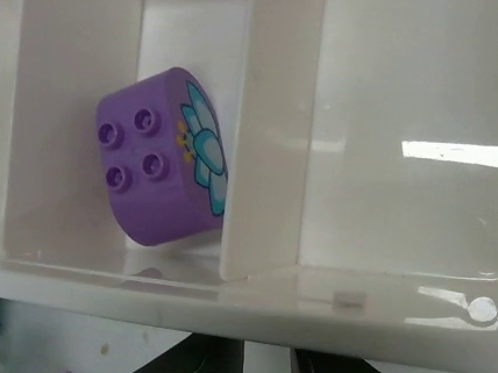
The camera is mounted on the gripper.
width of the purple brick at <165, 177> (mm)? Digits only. 46
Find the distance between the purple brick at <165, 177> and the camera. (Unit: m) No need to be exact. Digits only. 0.16
